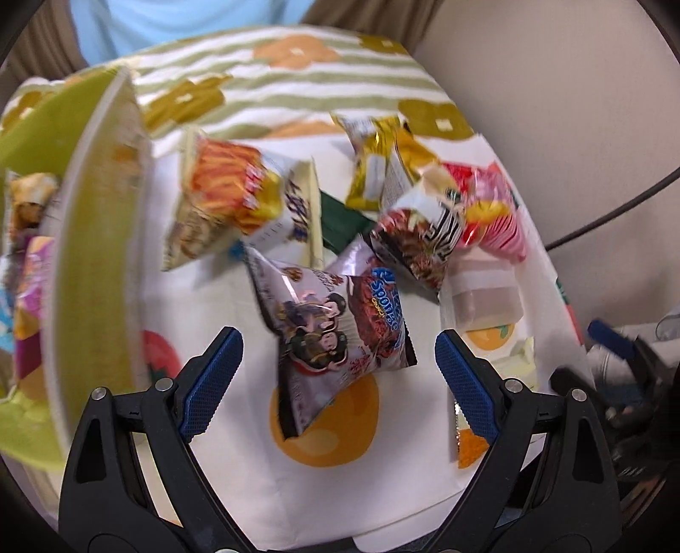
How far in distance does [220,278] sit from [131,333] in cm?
9.0

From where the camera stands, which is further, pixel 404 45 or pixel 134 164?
pixel 404 45

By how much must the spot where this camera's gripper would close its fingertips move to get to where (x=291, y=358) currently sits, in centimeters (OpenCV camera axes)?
(-2.6, 1.9, 0.3)

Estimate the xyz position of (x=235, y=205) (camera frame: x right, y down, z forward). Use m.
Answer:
(-0.067, -0.035, 0.157)

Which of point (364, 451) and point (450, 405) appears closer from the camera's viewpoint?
point (364, 451)

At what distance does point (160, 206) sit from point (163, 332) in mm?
125

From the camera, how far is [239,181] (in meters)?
0.16

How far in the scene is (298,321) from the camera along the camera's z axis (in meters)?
0.14

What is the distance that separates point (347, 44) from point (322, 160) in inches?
33.79

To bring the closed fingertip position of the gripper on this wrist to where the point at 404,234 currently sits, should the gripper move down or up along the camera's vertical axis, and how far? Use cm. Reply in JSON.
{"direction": "up", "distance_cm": 5.2}

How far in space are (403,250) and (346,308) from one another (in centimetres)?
6.3

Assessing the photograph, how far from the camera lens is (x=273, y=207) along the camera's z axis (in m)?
0.18

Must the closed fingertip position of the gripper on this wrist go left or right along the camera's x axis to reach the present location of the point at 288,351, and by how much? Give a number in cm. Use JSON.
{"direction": "left", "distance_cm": 2.8}

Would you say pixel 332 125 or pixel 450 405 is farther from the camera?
pixel 332 125

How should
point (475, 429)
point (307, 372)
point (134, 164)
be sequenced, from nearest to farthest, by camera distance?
point (475, 429)
point (307, 372)
point (134, 164)

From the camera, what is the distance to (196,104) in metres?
0.50

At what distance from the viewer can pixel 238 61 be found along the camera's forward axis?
0.60m

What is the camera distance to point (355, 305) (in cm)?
15.0

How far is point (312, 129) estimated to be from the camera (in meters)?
0.54

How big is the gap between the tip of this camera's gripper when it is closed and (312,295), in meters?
0.02

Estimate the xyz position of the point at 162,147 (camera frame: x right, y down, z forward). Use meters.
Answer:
(-0.391, -0.249, 0.440)

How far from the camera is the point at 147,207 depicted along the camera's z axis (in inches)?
8.10

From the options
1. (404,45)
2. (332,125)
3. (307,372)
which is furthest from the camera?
(404,45)

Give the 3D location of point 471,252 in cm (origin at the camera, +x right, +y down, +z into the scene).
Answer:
(12.8, -0.8, 23.2)

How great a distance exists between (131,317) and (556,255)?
90.9 centimetres

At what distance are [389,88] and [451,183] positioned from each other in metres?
0.66

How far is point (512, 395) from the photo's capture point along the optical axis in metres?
0.06
